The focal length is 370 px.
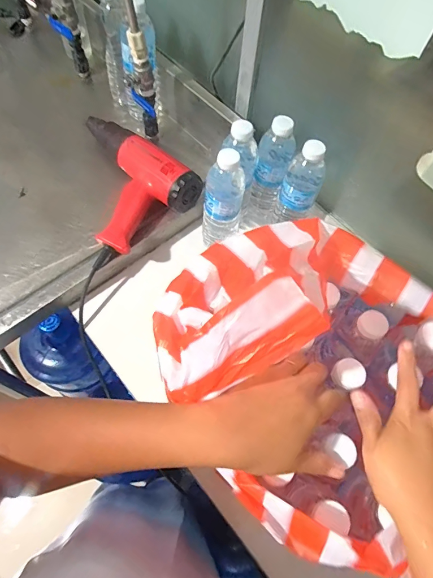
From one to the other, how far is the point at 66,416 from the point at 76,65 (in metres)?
0.79

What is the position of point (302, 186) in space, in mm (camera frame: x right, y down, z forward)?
(134, -159, 580)

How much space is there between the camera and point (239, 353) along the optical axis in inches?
11.55

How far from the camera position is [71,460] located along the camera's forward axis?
29.6 centimetres

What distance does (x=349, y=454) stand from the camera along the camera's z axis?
1.137 ft

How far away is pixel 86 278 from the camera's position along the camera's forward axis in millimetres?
606

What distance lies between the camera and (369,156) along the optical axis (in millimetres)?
595

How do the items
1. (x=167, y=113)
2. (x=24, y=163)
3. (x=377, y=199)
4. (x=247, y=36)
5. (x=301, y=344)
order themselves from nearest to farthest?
(x=301, y=344) → (x=247, y=36) → (x=377, y=199) → (x=24, y=163) → (x=167, y=113)

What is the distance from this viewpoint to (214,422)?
0.30 meters

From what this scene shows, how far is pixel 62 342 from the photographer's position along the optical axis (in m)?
1.03

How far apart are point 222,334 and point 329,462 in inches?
6.25

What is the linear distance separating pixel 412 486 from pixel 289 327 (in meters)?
0.17

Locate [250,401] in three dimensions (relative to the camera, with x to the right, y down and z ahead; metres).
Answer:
(0.028, 0.092, 0.307)

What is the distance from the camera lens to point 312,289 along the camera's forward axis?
300 mm

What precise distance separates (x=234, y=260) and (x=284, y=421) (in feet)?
0.62

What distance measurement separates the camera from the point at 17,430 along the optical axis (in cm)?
29.4

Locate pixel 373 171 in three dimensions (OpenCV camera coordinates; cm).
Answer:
(25.4, -19.0, 60.4)

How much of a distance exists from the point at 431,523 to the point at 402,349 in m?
0.15

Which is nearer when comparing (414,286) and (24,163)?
(414,286)

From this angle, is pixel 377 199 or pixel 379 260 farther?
pixel 377 199

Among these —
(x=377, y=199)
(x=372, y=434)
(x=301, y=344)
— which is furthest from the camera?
(x=377, y=199)

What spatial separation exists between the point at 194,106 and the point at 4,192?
393 millimetres

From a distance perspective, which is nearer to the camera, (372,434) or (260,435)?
(260,435)
